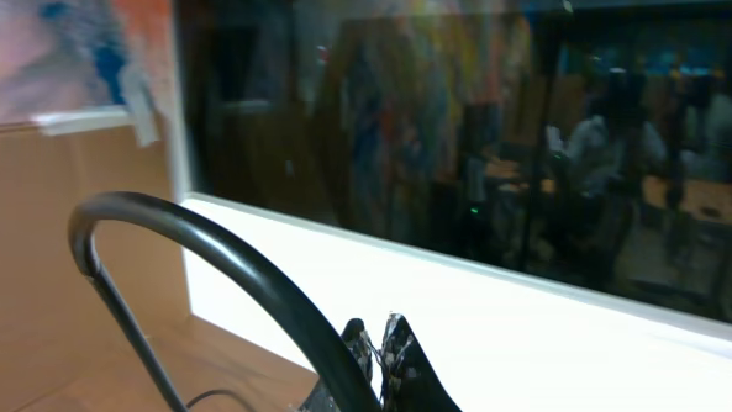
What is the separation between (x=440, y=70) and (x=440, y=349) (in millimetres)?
537

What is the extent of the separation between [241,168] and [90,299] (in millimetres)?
483

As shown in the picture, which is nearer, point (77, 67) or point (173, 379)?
point (77, 67)

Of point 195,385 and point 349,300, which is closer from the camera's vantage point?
point 349,300

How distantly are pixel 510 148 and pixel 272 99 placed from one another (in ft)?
1.76

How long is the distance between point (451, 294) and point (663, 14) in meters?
0.54

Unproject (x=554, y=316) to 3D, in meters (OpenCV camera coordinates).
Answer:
(0.317, 0.185, 0.668)

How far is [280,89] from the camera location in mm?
891

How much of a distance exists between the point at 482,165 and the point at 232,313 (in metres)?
0.84

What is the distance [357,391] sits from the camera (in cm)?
6.2

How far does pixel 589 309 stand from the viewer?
25.12 inches

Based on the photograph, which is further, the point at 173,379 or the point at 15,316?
the point at 173,379

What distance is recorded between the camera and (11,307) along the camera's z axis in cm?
84.1

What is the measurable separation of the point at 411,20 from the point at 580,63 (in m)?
0.29

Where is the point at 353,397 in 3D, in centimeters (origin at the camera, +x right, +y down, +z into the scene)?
(-0.2, 2.9, 6.1)

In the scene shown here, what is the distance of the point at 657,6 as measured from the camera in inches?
20.70

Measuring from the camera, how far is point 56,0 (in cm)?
78.6

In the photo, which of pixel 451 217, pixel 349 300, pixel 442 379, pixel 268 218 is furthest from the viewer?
pixel 268 218

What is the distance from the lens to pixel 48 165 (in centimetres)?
83.5

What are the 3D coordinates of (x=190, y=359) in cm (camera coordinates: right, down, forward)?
(-46.7, 41.0, 106.7)

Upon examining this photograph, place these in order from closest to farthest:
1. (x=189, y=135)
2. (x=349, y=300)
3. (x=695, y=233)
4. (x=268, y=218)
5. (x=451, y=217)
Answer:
(x=695, y=233) → (x=451, y=217) → (x=349, y=300) → (x=268, y=218) → (x=189, y=135)

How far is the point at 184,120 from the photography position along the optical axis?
42.49 inches

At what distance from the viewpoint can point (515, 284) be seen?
0.69m
